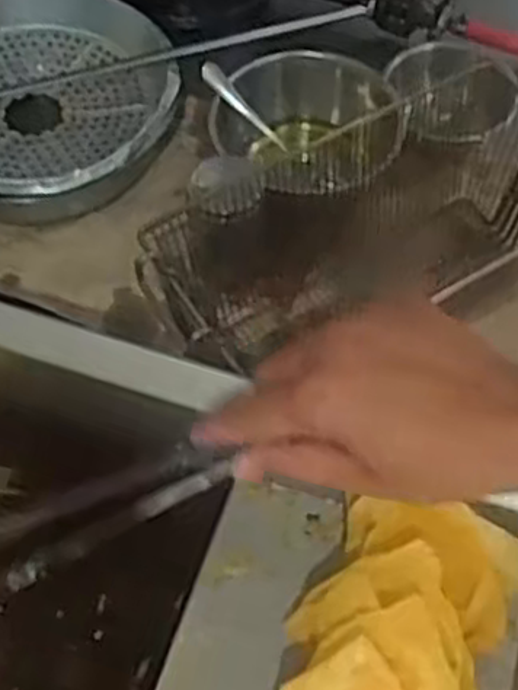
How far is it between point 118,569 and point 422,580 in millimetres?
202

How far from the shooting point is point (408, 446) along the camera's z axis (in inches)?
17.29

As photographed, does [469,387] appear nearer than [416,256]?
Yes

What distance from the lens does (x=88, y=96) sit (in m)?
0.952

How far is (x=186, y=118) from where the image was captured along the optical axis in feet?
3.189

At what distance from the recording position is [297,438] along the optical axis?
0.463m

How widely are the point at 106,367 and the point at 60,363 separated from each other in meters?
0.030

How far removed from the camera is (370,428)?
0.440 m

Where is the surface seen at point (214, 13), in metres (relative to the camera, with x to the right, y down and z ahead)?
(-0.048, -0.351, 1.040)

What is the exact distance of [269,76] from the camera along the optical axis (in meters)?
0.927

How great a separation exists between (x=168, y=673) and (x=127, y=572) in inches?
2.58

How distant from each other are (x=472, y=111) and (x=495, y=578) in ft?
1.804

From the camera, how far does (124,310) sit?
0.870 m

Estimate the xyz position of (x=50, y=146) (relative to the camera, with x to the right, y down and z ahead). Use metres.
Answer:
(-0.190, -0.181, 0.911)

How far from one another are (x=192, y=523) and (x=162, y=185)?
1.262 ft

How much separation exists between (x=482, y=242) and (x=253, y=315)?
0.805ft

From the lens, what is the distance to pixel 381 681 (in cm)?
53.6

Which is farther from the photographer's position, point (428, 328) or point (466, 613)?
point (466, 613)

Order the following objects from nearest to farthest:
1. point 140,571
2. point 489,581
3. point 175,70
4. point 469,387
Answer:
1. point 469,387
2. point 489,581
3. point 140,571
4. point 175,70

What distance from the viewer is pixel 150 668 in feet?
2.084

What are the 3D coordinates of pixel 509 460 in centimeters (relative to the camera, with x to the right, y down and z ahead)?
(10.6, 4.8, 43.3)

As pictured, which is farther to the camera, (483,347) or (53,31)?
(53,31)

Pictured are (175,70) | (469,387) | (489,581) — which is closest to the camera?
(469,387)
